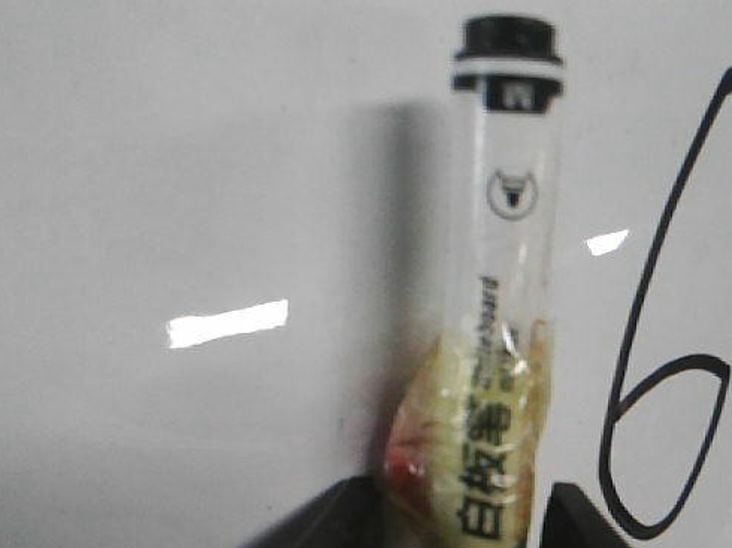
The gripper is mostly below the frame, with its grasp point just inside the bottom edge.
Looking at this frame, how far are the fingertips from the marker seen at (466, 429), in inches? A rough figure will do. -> about 1 inch
